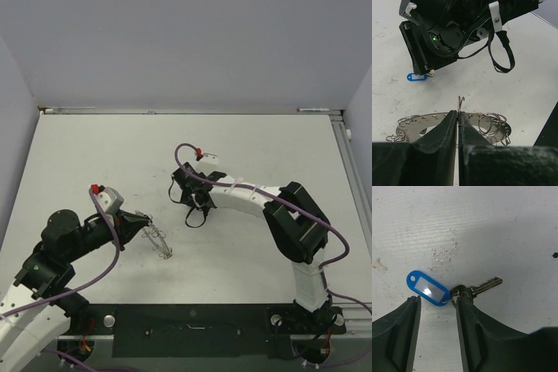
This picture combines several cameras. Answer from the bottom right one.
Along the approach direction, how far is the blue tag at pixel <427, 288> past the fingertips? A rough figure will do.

2 cm

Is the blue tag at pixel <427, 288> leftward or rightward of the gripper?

left

